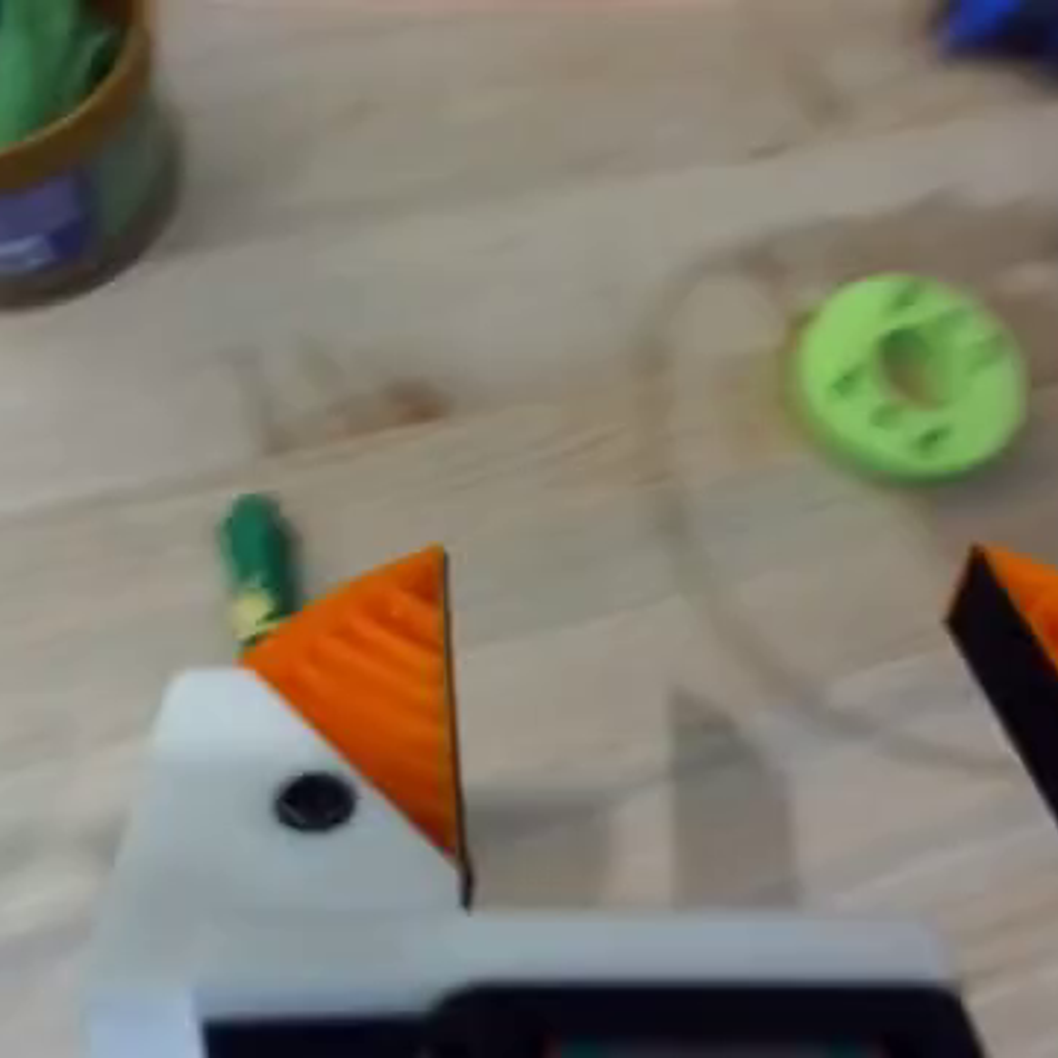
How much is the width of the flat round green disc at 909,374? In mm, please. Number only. 96
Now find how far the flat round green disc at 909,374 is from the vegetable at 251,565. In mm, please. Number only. 281
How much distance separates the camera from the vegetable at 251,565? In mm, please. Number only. 364
